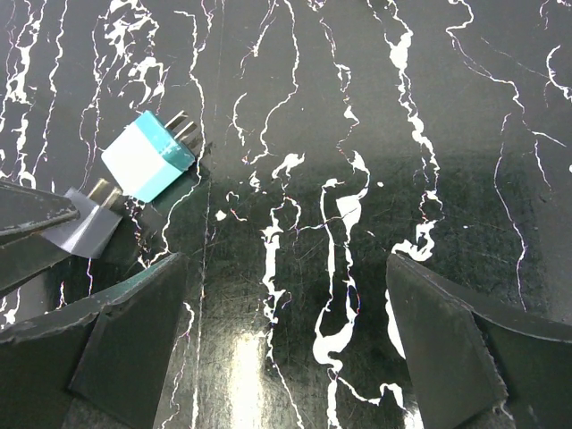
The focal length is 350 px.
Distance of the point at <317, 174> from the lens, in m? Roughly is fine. 0.21
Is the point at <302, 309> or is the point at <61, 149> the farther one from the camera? point at <61, 149>
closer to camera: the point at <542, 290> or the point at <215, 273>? point at <542, 290>
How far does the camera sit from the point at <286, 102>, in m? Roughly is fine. 0.23
